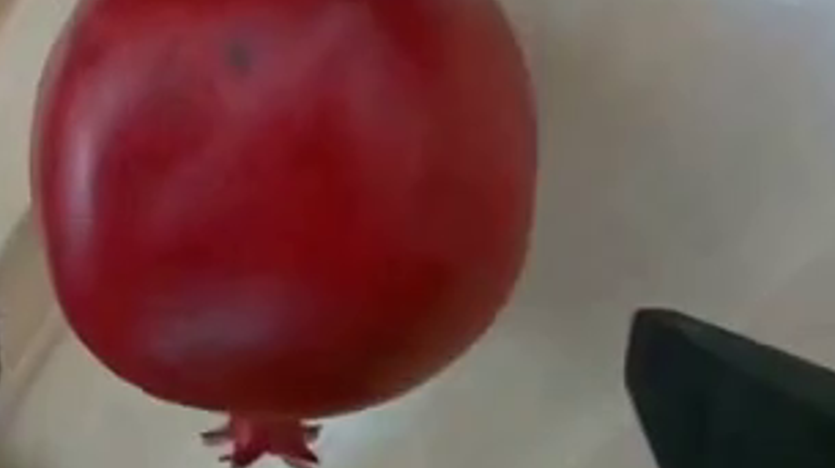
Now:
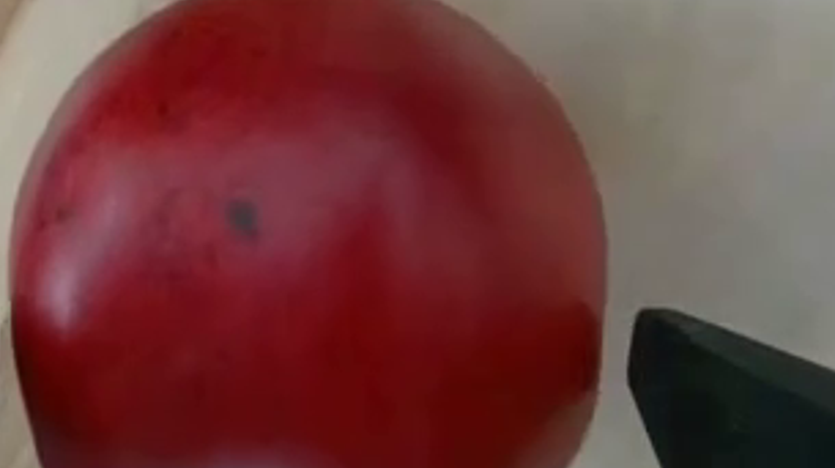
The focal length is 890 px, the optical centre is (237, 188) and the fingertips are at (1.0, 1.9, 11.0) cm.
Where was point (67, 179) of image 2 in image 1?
[93, 36]
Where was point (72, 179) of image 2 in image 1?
[97, 37]
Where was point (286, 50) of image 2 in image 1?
out of view
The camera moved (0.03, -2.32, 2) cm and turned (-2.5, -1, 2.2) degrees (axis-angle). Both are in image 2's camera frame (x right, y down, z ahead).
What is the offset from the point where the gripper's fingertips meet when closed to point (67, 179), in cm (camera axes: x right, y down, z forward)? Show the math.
Same point in image 1: (93, 36)
Lens distortion: small
Corrected for the turn = (93, 36) rotated by (2.5, 1, -2.2) degrees = (101, 2)
Disparity in y = 2 − 179 = -177 px
Pixels from centre = 2 − 188 = -186 px
Depth = (focal length × move down − pixels from centre × move ahead) / disparity = (890 × (-2.32) − (-186) × 2) / (-177) = (-2064.8 − (-372)) / (-177) = -1692.8 / (-177) = 9.6 cm
Right of the camera = (x − centre x) × depth / focal length = (67 − 237) × 9.6 / 890 = -1.8 cm
Down from the camera = (y − centre y) × depth / focal length = (179 − 188) × 9.6 / 890 = -0.1 cm
Offset = (right, down, depth) − fingertips = (-1.8, -0.1, 9.6) − (1.0, 1.9, 11.0) = (-2.8, -2.0, -1.4) cm
Between the fingers? no
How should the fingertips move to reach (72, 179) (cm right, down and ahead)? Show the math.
Same point in image 1: (97, 37)
Lens distortion: small
Corrected for the turn = (97, 37) rotated by (2.5, 1, -2.2) degrees = (105, 2)
Disparity in y = 2 − 179 = -177 px
Pixels from centre = 2 − 188 = -186 px
Depth = (focal length × move down − pixels from centre × move ahead) / disparity = (890 × (-2.32) − (-186) × 2) / (-177) = (-2064.8 − (-372)) / (-177) = -1692.8 / (-177) = 9.6 cm
Right of the camera = (x − centre x) × depth / focal length = (72 − 237) × 9.6 / 890 = -1.8 cm
Down from the camera = (y − centre y) × depth / focal length = (179 − 188) × 9.6 / 890 = -0.1 cm
Offset = (right, down, depth) − fingertips = (-1.8, -0.1, 9.6) − (1.0, 1.9, 11.0) = (-2.8, -2.0, -1.4) cm
Between the fingers? no
